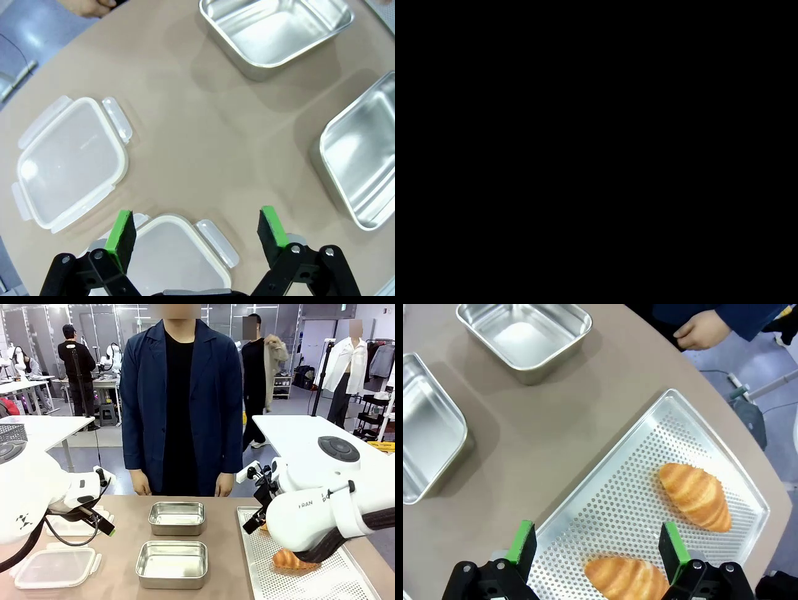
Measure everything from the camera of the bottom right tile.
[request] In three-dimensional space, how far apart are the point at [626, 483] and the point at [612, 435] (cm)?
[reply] 6.6 cm.
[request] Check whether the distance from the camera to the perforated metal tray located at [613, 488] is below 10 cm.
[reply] No.
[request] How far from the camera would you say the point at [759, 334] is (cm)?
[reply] 173.4 cm.
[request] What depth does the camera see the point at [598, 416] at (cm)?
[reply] 29.4 cm.
